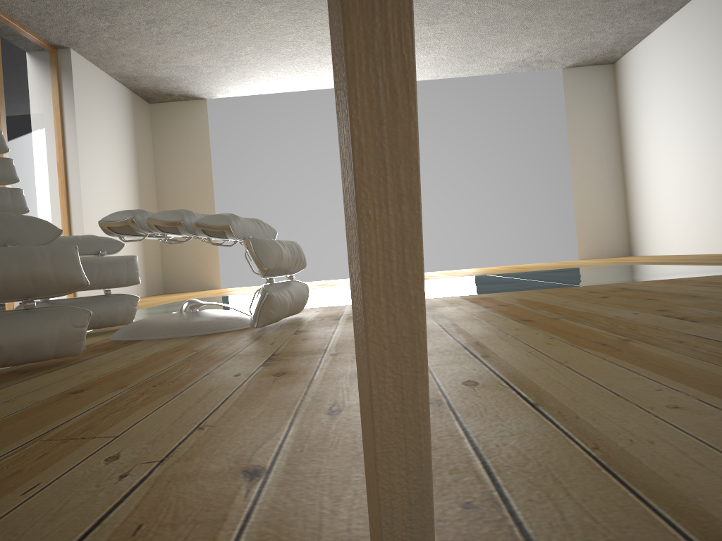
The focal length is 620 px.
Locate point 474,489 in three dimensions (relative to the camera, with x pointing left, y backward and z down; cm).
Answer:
(-9, -51, 19)

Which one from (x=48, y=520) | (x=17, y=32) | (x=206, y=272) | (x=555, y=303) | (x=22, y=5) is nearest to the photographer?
(x=48, y=520)

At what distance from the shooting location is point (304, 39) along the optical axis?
20.4 ft

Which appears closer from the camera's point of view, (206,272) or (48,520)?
(48,520)

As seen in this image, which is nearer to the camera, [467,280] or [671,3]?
[467,280]

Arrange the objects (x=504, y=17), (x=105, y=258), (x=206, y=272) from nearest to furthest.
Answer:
(x=105, y=258) < (x=504, y=17) < (x=206, y=272)

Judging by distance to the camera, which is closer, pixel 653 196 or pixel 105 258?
pixel 105 258

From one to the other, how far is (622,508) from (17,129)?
18.8ft

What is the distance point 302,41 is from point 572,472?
20.4 feet

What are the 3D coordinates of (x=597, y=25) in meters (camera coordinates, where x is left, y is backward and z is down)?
(-2.46, -6.49, -2.35)

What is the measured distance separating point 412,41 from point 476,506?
1.16 ft

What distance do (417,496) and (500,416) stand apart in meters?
0.46

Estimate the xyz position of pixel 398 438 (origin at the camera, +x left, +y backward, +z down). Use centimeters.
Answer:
(-2, -30, 9)

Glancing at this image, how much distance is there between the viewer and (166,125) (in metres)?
8.03

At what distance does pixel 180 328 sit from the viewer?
2044mm

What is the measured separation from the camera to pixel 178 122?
803cm

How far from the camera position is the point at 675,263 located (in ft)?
14.8

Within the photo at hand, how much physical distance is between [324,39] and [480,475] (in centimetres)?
619

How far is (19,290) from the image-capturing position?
4.82 feet

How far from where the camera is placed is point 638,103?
733 centimetres

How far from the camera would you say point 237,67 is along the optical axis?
6.91 metres

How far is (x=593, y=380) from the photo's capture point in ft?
2.89

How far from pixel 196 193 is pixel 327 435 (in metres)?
7.65
